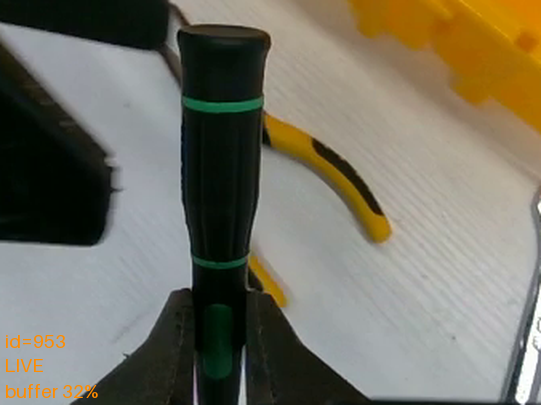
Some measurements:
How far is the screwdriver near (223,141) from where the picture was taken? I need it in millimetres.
In this image, the depth of the screwdriver near (223,141) is roughly 123mm.
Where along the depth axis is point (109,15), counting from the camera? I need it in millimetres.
The depth of point (109,15) is 165mm.
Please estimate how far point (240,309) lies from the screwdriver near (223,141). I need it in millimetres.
Straight-line distance, point (240,309) to the screwdriver near (223,141): 41mm.
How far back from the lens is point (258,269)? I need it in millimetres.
Point (258,269) lies at roughly 304mm from the camera.
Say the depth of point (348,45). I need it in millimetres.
Along the camera's viewing axis, point (348,45) is 323mm out.
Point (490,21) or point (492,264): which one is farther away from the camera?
Out of point (490,21) and point (492,264), the one further from the camera is point (492,264).
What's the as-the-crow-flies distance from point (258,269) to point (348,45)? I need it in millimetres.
Point (258,269) and point (348,45) sit about 122mm from each other.
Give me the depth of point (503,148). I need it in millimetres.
The distance from the camera to point (503,148) is 312mm.
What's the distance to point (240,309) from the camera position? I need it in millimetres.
Point (240,309) sits 142mm from the camera.
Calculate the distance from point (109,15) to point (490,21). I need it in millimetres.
The 3D distance between point (109,15) and point (490,21) comes to 142mm.
